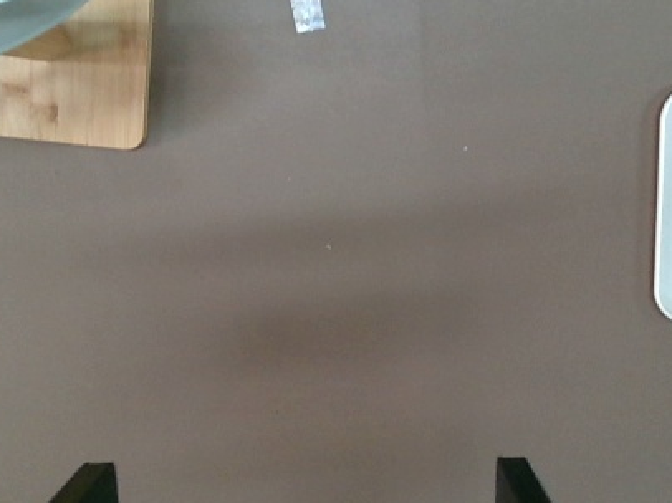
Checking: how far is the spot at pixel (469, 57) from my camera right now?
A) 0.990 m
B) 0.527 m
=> B
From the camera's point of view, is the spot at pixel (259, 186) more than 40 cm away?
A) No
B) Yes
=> B
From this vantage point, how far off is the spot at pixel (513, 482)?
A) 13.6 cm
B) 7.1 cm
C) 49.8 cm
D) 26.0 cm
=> A
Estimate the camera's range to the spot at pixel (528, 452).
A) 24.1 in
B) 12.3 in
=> A
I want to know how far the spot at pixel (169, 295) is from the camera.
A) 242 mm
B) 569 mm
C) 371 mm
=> B
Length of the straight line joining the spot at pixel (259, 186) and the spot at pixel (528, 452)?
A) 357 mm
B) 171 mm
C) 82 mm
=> A
